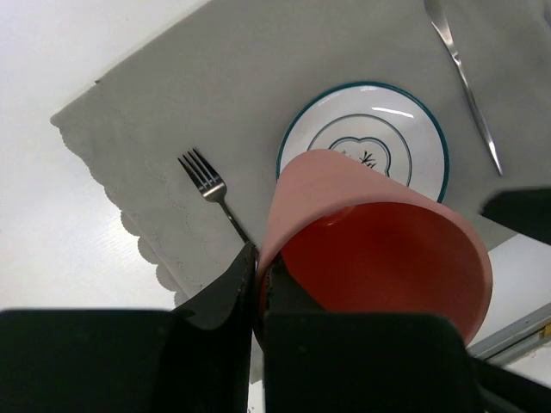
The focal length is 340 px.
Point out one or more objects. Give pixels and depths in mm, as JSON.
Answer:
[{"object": "cup", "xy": [379, 258], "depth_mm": 188}]

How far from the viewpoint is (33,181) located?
358 millimetres

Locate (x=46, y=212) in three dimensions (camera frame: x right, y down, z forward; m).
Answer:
(-0.250, 0.004, 0.365)

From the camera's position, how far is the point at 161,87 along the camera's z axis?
0.332 metres

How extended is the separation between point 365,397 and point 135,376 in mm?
20

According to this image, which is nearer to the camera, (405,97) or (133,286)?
(405,97)

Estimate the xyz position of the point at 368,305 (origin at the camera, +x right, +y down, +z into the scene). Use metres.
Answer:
(0.045, 0.047, 0.165)

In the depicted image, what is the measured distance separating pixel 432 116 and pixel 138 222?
0.321 m

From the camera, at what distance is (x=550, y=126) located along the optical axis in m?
0.360

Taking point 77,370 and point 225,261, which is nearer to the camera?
point 77,370

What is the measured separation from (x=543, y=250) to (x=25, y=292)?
60.5cm

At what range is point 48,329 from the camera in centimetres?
3.3

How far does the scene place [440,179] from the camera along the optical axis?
0.357 m

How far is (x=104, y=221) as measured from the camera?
370 millimetres

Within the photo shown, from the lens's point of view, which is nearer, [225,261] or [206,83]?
[206,83]

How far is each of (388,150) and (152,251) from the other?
28.1 cm

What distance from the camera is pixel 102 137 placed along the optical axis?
0.328 metres

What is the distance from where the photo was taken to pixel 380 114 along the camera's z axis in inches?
13.77
